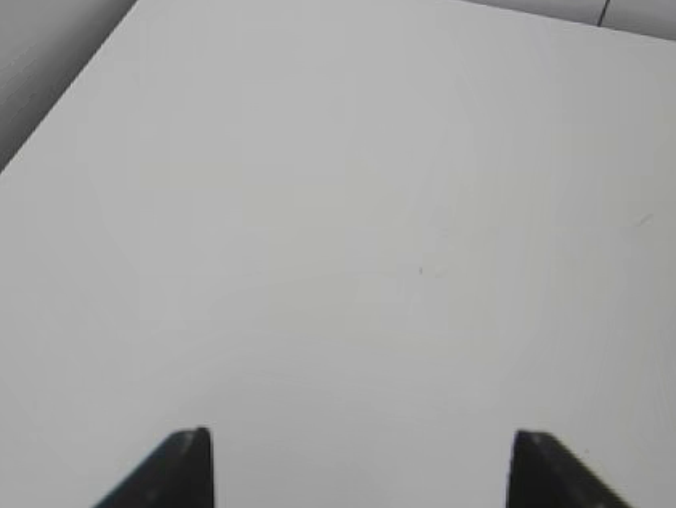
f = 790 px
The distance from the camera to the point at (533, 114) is 22.8 inches.
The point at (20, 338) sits 15.3 inches from the camera.
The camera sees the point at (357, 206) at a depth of 19.1 inches.
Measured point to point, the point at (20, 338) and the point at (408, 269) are 8.2 inches apart.
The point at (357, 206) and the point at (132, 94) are 7.1 inches apart.
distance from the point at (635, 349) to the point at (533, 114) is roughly 8.5 inches
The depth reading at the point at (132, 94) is 21.4 inches.
